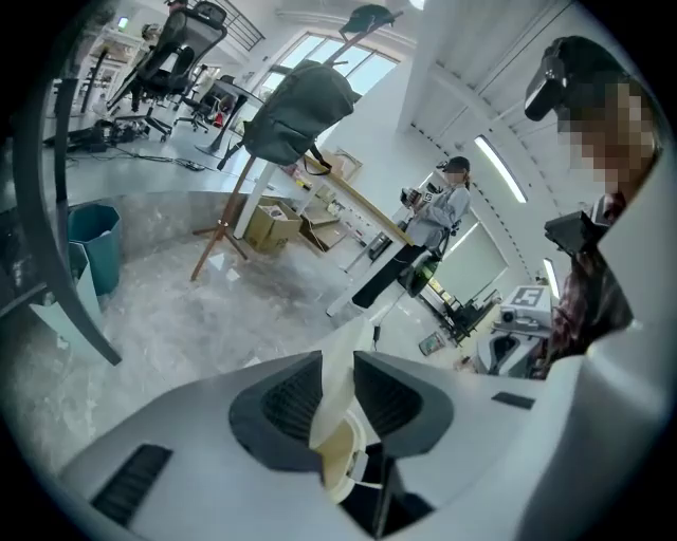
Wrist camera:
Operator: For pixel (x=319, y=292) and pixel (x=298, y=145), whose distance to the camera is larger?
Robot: I'd go with pixel (x=319, y=292).
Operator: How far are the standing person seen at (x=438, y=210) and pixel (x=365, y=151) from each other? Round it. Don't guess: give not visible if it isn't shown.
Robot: Roughly 3.1 metres in a straight line.
